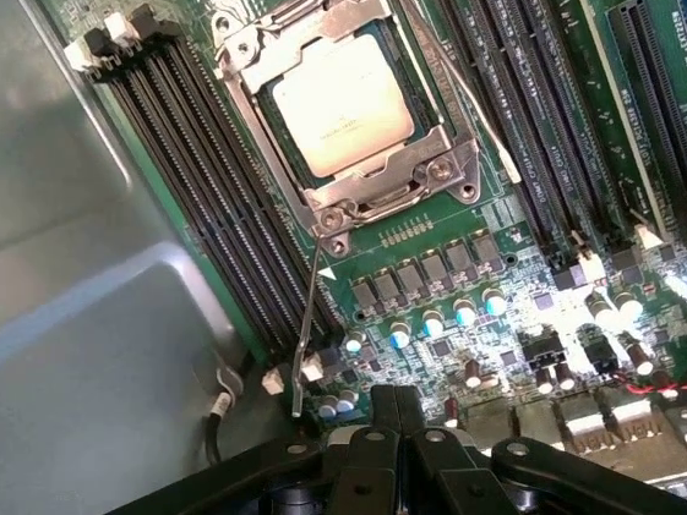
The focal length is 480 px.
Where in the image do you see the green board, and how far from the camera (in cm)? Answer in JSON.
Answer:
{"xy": [524, 275], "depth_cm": 18.8}

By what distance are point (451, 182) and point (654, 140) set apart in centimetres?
6.9

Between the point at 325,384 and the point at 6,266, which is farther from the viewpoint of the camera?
the point at 325,384

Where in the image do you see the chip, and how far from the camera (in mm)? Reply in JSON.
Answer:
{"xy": [341, 104], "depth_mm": 171}

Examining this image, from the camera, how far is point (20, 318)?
13.7cm

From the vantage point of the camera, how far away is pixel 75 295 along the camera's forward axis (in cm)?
15.8

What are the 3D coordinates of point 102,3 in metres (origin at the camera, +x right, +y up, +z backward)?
(-0.092, 0.098, -0.184)

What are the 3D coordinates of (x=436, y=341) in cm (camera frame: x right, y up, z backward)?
(4.0, -3.6, -20.5)

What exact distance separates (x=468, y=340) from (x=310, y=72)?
0.407 feet

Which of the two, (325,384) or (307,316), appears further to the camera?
(325,384)

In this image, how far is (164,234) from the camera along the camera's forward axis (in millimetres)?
208

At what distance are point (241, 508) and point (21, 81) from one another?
16.5cm

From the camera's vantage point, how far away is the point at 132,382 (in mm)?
167

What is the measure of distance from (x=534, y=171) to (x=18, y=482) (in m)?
0.180

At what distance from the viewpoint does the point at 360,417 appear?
0.228m

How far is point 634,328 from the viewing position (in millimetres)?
186

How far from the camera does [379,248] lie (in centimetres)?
19.6

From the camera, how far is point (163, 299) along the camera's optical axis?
19.7 cm

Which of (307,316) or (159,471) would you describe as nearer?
(159,471)
